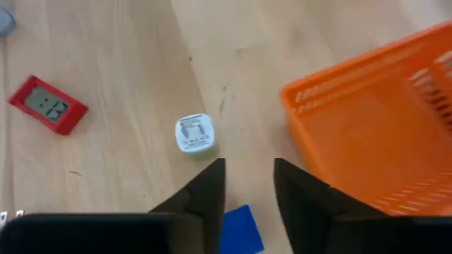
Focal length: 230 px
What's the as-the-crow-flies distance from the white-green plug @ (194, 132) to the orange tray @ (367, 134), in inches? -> ~6.0 inches
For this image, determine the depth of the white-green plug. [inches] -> ~7.0 inches
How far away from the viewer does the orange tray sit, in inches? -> ~8.0 inches
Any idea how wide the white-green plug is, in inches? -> ~1.2 inches
